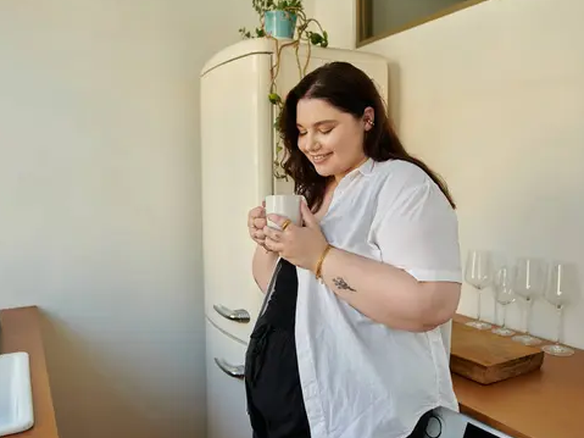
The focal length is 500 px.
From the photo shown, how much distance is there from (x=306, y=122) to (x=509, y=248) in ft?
3.08

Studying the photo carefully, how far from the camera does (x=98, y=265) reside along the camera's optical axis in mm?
1968

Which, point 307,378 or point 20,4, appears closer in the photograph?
point 307,378

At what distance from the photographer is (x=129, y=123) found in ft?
6.50

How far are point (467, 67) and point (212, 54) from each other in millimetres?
1036

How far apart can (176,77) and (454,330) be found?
4.70 feet

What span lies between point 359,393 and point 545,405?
1.49ft

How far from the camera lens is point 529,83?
1.51 meters

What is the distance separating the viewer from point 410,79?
1907 mm

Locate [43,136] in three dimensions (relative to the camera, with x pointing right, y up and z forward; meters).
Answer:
(-0.91, 0.30, 1.83)

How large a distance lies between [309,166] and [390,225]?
0.32m

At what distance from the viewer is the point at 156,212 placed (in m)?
2.07

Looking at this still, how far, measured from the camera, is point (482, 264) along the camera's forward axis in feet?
5.19

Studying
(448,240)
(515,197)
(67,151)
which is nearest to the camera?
(448,240)

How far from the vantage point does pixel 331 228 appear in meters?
0.97

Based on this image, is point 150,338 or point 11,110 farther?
point 150,338

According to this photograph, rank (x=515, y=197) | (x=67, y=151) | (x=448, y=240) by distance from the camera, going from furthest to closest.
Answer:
1. (x=67, y=151)
2. (x=515, y=197)
3. (x=448, y=240)

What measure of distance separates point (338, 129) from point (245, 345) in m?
1.00

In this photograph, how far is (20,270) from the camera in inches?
72.0

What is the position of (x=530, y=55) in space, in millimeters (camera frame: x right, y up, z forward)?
(706, 483, 1504)

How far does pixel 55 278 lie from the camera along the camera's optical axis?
1893mm

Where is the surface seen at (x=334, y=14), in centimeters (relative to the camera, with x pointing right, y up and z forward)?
(19, 92, 227)

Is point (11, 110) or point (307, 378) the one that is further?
point (11, 110)
